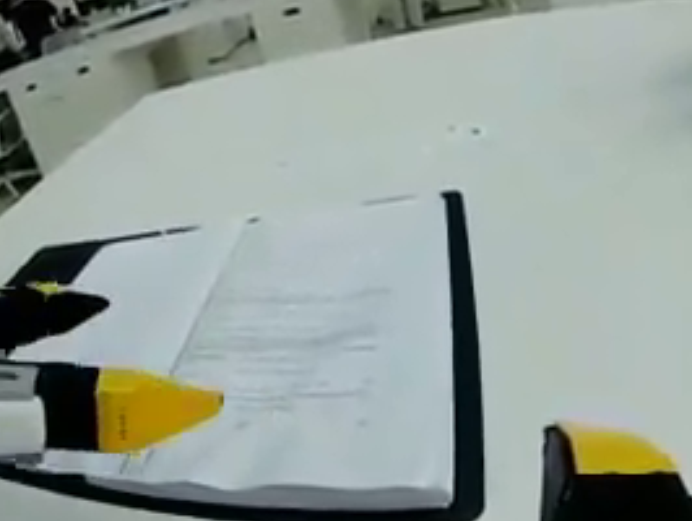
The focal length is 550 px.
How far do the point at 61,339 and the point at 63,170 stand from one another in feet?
1.797

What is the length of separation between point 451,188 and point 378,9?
14.288 feet

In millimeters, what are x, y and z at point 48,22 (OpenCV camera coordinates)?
(-2649, -2141, 4095)

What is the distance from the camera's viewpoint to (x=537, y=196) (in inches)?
18.06

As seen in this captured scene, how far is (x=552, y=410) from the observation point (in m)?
0.280

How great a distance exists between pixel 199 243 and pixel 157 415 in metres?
0.334

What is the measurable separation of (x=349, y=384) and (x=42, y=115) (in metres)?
2.894

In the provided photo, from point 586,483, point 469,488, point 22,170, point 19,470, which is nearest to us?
point 586,483

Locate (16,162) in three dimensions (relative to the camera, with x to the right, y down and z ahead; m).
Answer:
(-2.027, -0.578, 2.930)

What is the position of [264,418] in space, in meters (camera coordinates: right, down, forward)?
(-0.044, 0.091, 0.304)

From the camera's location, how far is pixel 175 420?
7.76 inches

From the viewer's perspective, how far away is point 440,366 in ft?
1.025

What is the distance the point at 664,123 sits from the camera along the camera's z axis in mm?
512

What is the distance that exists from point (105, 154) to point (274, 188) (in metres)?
0.451

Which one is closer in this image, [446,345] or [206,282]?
[446,345]

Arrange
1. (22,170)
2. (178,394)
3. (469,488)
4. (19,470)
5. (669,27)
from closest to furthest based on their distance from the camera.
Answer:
(178,394) → (469,488) → (19,470) → (669,27) → (22,170)

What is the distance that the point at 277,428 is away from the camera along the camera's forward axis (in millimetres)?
294

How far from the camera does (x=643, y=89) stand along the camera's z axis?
1.944ft

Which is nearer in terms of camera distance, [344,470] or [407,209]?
[344,470]

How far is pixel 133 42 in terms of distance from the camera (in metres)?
2.488

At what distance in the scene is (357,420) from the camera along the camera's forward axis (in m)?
0.289

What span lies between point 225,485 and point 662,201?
38.7 cm
